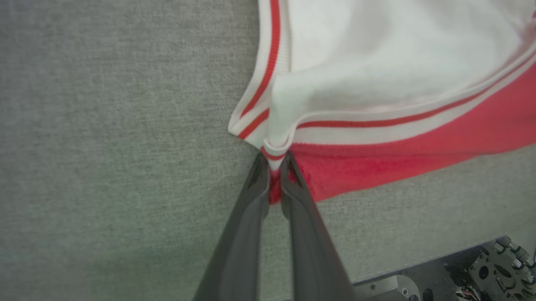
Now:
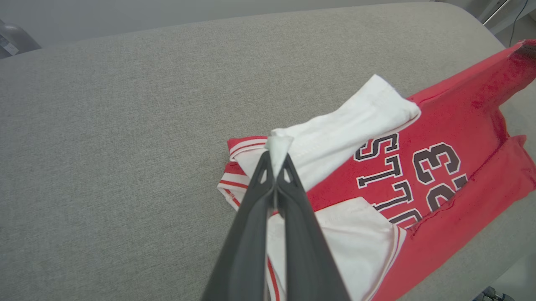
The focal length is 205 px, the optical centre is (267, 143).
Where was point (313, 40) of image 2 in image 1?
out of view
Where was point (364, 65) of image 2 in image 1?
out of view
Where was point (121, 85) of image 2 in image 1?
out of view
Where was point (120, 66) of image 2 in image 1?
out of view
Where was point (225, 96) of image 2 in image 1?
out of view
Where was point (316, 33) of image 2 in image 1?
out of view
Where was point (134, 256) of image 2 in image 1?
out of view
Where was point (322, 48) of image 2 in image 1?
out of view
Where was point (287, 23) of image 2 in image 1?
out of view
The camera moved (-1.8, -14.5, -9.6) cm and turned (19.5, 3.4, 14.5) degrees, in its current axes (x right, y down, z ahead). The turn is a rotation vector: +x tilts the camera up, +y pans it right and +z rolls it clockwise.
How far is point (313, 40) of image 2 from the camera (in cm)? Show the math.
Same point in image 1: out of view, so can't triangulate
Estimated depth ~ 32.8 cm
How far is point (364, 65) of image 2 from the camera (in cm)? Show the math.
Same point in image 1: out of view, so can't triangulate
Estimated depth ~ 31.5 cm
